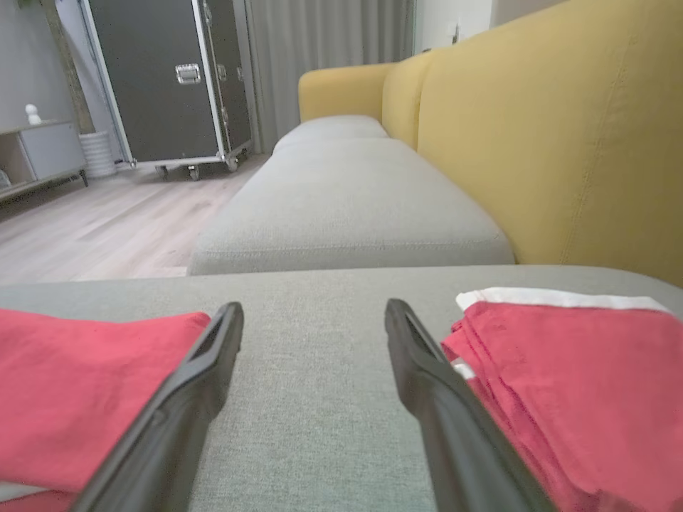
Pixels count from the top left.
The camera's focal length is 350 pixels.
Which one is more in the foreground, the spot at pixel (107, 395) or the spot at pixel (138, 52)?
the spot at pixel (107, 395)

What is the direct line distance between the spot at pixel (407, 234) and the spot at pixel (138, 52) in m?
2.50 metres

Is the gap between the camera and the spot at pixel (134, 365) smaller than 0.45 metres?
yes

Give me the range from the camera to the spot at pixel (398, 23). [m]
3.18 metres

